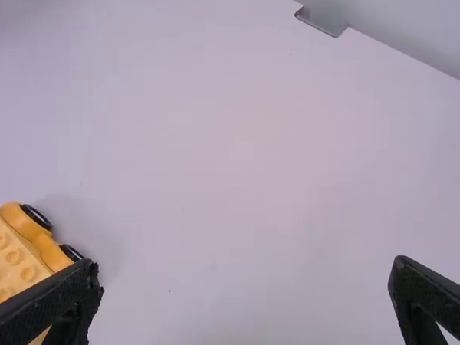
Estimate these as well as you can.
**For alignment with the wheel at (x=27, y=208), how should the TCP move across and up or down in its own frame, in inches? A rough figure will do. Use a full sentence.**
Aligning the claw with the wheel at (x=27, y=208) in the gripper's own frame takes 6 in left and 2 in down.

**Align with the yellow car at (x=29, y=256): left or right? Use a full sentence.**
Horizontally, the yellow car at (x=29, y=256) is offset from the gripper to the left.

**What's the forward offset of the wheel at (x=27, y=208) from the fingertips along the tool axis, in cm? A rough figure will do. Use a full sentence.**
The gripper's remaining advance to be level with the wheel at (x=27, y=208) is 11 cm.

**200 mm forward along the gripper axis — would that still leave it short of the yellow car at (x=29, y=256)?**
no

